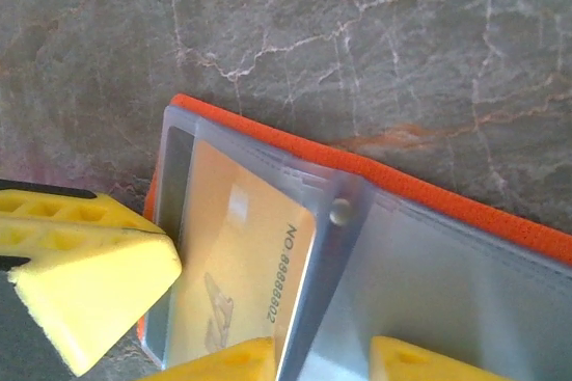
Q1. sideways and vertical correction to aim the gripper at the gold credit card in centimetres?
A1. left: 2 cm; up: 2 cm

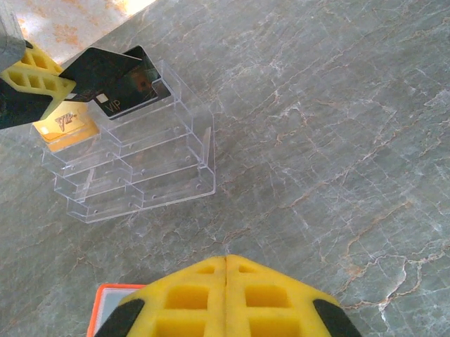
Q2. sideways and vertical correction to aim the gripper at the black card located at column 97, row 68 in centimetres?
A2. left: 12 cm; up: 4 cm

